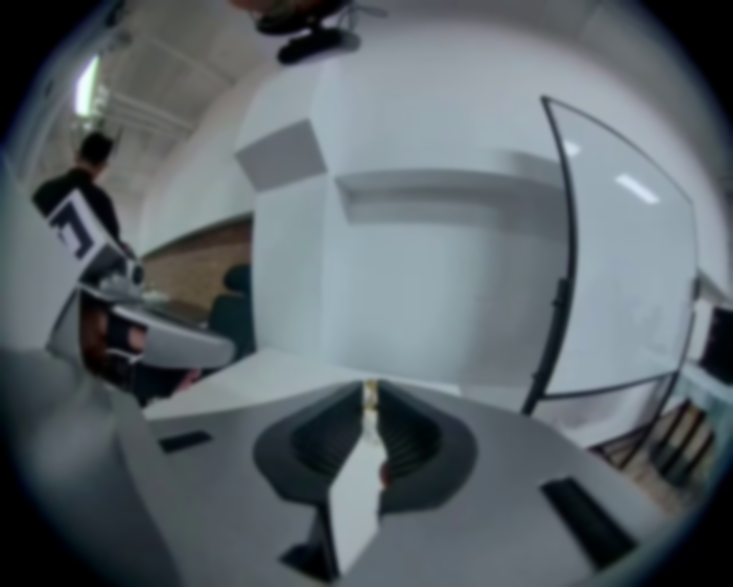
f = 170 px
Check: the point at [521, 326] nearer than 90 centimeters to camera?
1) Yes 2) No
1
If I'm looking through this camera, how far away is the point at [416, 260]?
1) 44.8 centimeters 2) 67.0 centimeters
2
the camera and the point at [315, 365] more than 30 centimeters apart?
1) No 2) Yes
2
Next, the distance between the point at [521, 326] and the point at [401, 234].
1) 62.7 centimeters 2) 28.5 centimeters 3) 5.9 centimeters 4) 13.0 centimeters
1
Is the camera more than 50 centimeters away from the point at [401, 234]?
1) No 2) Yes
2
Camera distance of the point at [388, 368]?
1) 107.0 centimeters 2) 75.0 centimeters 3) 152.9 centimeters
2
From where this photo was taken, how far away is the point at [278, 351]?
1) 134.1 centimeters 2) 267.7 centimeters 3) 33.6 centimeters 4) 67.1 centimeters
4
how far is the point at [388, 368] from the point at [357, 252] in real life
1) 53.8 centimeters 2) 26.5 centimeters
1
